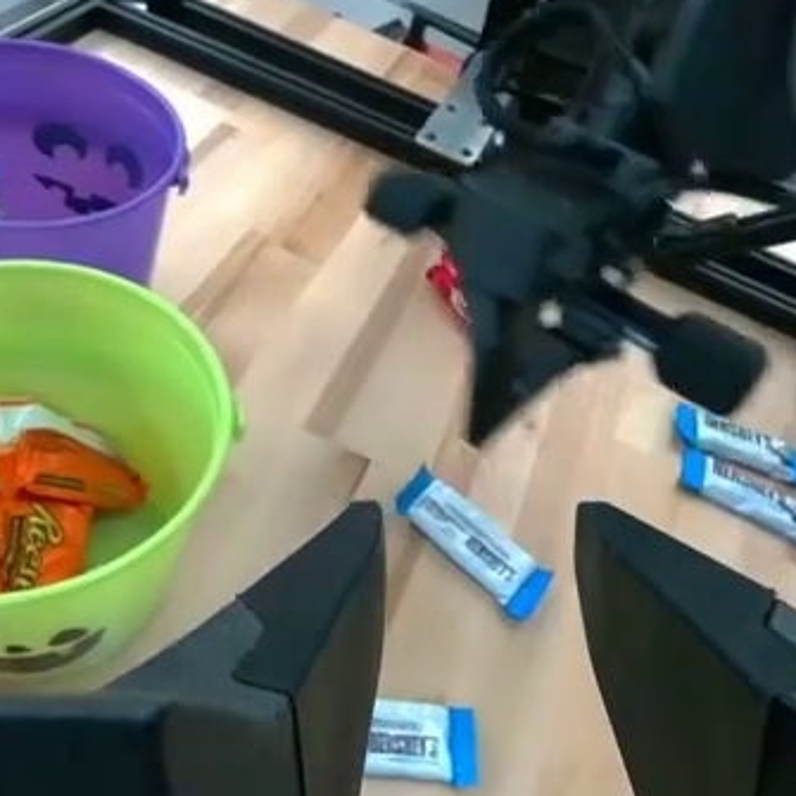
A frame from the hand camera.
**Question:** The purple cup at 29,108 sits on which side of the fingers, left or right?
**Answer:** left

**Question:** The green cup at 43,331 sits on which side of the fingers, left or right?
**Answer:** left

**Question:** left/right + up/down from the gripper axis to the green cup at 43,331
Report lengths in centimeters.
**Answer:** left by 16.7 cm, down by 2.8 cm

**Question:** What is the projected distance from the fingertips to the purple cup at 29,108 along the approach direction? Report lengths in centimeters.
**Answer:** 34.7 cm

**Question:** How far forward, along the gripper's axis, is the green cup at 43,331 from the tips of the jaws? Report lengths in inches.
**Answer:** 8.6 in

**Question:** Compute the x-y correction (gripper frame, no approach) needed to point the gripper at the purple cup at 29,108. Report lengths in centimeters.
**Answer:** left by 22.0 cm, up by 6.3 cm

